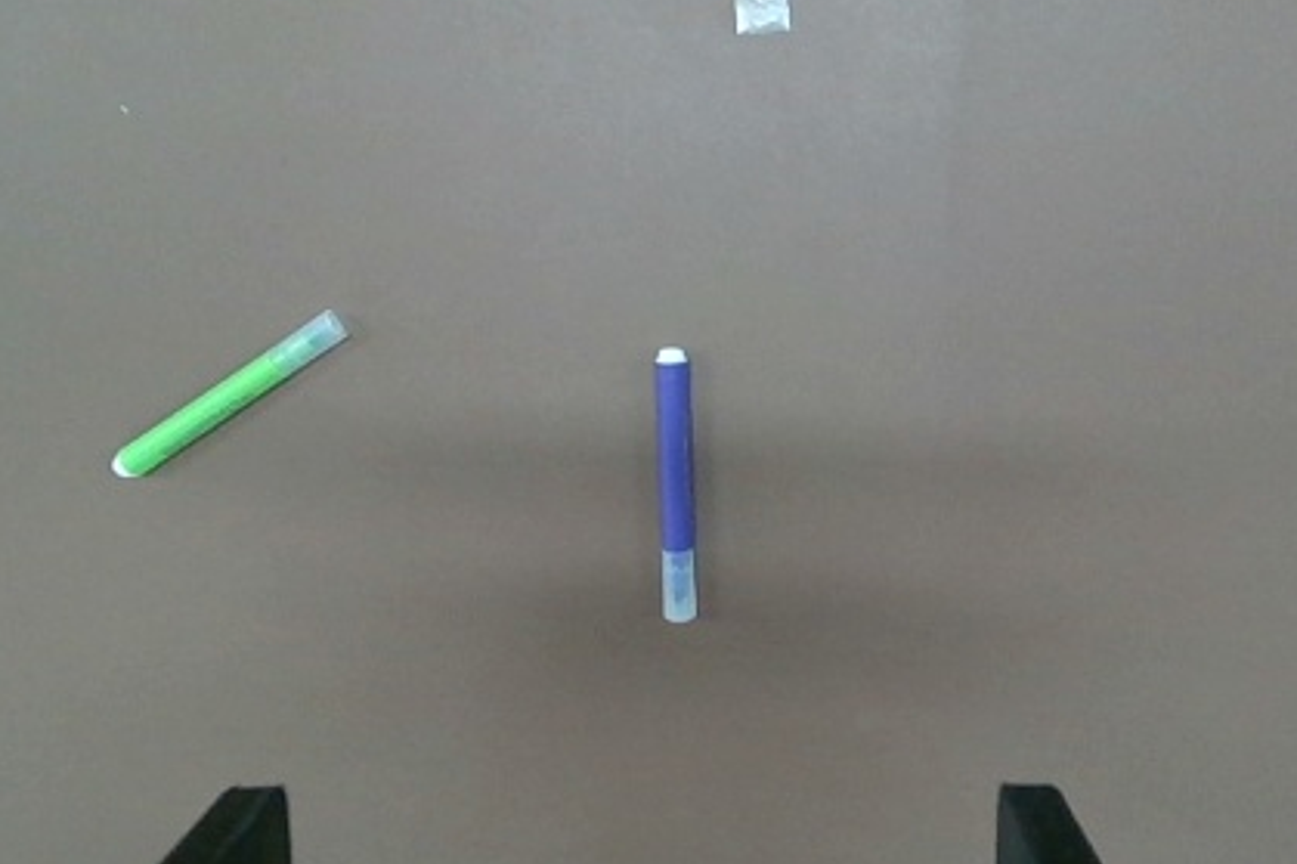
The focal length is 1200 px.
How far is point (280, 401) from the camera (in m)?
0.581
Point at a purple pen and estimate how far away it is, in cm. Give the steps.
Pixel: (673, 370)
Edges: (671, 348), (682, 620)
Size in the image = √((682 - 671)² + (620 - 348)²) = 272 px
Actual size ≈ 13.3 cm
Depth = focal length × actual size / size in the image = 1200 × 13.3 / 272 = 58.7 cm
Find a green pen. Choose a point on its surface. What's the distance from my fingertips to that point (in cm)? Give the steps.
Where the fingertips would meet: at (646, 814), depth ≈ 16.4 cm
Green pen: at (323, 332), depth ≈ 57.1 cm
Forward = object depth - fingertip depth = 57.1 - 16.4 = 40.7 cm
Right of the fingertips ≈ -18.0 cm
Down from the fingertips ≈ -7.6 cm
Distance = √(forward² + right² + down²) = √(40.7² + (-18.0)² + (-7.6)²) = 45.1 cm
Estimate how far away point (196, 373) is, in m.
0.581
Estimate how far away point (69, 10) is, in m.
0.557
